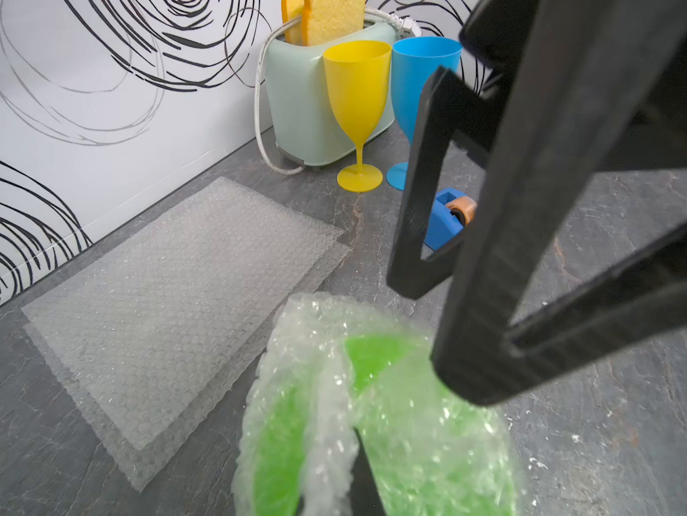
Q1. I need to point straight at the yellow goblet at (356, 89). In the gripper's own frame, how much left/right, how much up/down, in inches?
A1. right 0.9 in and up 4.2 in

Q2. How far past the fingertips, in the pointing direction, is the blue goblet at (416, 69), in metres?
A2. 0.354 m

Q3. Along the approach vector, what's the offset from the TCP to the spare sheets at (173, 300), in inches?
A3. 9.0 in

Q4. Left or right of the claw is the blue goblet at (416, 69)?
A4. right

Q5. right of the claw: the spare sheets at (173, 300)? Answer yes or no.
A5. no

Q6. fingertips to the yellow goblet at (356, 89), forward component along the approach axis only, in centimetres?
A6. 35.8 cm

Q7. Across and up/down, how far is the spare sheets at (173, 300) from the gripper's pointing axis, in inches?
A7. left 7.4 in and down 3.8 in

